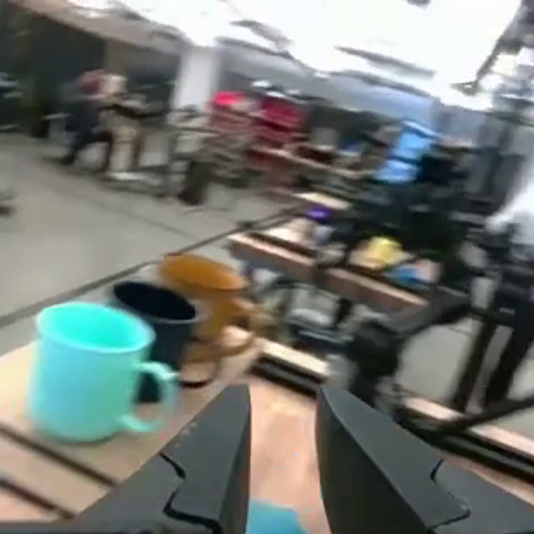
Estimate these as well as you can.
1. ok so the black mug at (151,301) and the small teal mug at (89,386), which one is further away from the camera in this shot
The black mug is more distant.
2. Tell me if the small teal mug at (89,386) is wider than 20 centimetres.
no
